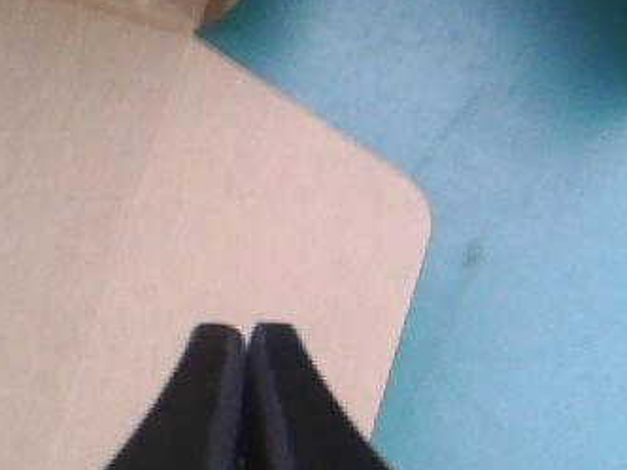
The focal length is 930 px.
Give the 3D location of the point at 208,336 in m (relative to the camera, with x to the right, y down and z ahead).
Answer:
(-0.013, 0.012, 0.115)

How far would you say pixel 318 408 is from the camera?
9.8 centimetres

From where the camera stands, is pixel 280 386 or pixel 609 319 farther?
pixel 609 319

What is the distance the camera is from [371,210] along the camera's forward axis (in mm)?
322

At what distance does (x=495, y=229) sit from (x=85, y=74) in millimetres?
152

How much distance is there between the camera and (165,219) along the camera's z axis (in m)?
0.32

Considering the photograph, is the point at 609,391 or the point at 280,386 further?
the point at 609,391

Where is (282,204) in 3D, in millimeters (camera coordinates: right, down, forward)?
(-11, -10, 321)

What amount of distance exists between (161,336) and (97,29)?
111mm

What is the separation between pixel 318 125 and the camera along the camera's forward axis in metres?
0.32

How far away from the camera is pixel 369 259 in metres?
0.32

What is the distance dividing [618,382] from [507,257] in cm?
5.3

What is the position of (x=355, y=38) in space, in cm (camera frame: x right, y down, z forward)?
(1.5, -6.9, 32.4)

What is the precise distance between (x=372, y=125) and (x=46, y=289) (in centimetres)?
12.6

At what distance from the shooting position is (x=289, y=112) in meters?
0.32

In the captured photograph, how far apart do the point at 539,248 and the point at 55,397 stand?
170 millimetres

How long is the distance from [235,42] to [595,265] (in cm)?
14.3

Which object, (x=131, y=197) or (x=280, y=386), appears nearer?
(x=280, y=386)

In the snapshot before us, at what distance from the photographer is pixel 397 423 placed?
1.055 ft

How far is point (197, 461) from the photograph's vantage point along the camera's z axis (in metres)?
0.09

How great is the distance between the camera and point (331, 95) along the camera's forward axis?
0.32 m
